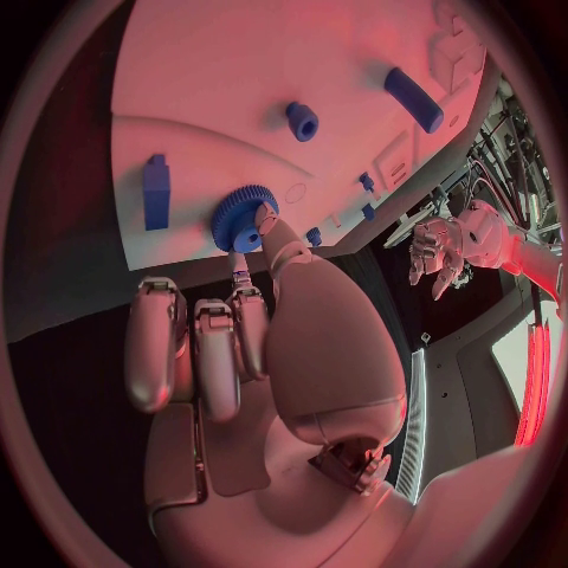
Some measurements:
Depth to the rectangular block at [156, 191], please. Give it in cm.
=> roughly 5.4 cm
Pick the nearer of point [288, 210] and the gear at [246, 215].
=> the gear at [246, 215]
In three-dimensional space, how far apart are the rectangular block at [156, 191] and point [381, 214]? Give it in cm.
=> roughly 46.9 cm
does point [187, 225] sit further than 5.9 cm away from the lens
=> yep
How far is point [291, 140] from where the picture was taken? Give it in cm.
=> roughly 8.4 cm
